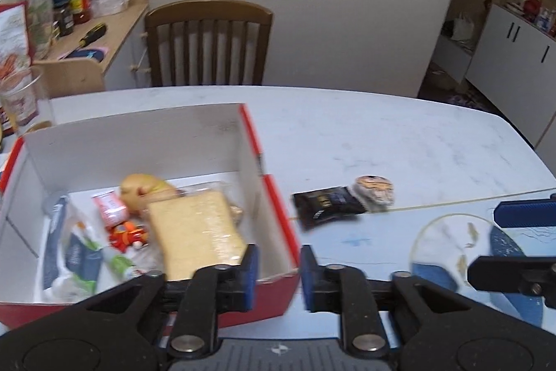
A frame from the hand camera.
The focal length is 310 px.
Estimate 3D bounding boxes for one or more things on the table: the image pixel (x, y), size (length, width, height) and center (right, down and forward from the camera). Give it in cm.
black snack packet: [314, 208]; [7.9, 4.8, 2.7]; [6.3, 2.5, 37.8] cm

